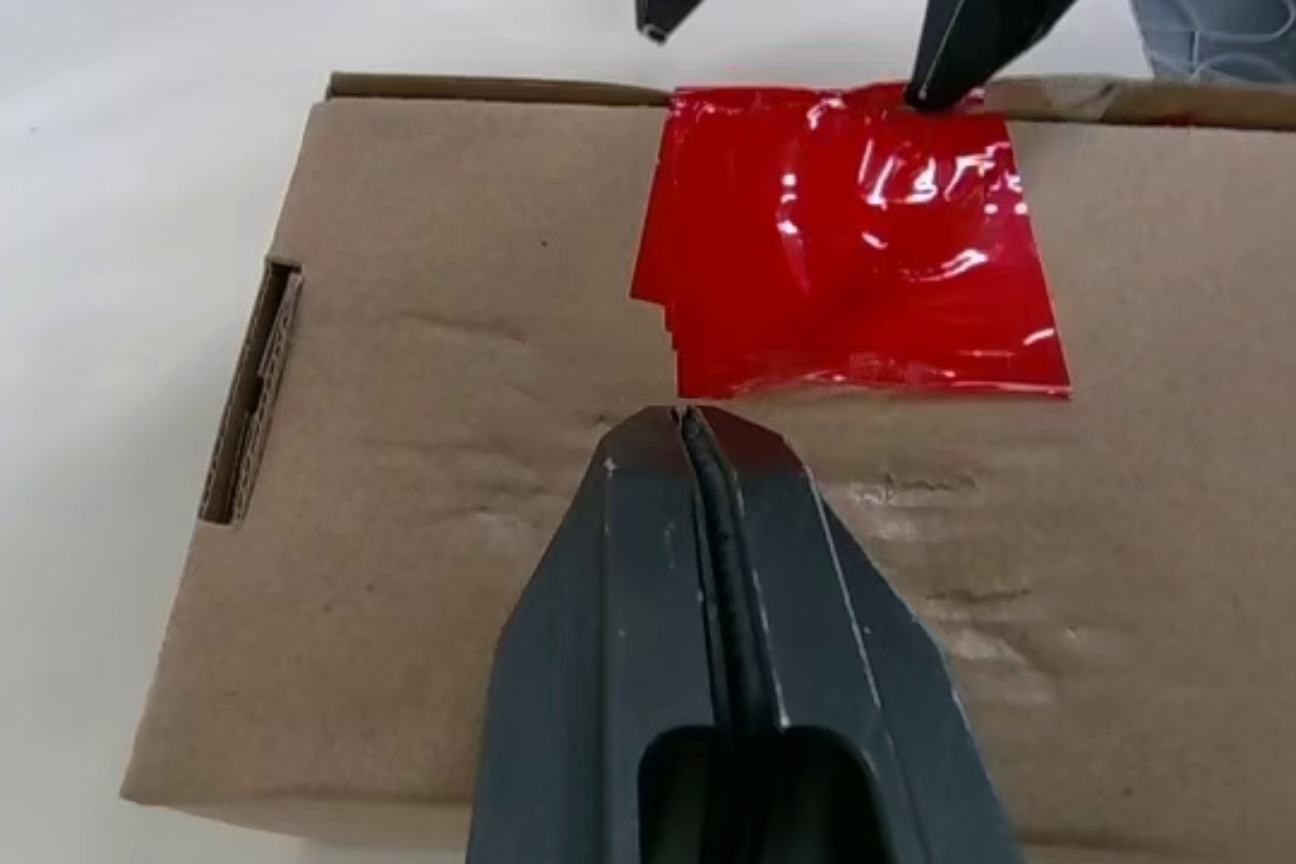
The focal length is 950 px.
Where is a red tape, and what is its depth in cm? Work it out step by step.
Location: (836, 238)
Opposite edges: (641, 242), (1032, 239)
Apparent span = sqrt((1032 - 641)**2 + (242 - 239)**2) = 391 px
True span ~ 5.0 cm
Depth = focal length * true span / apparent span = 950 * 5.0 / 391 = 12.1 cm
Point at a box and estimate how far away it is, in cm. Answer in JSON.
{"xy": [1138, 562], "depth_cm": 9.7}
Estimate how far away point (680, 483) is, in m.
0.072
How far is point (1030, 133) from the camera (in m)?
0.129
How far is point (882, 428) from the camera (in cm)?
10.8
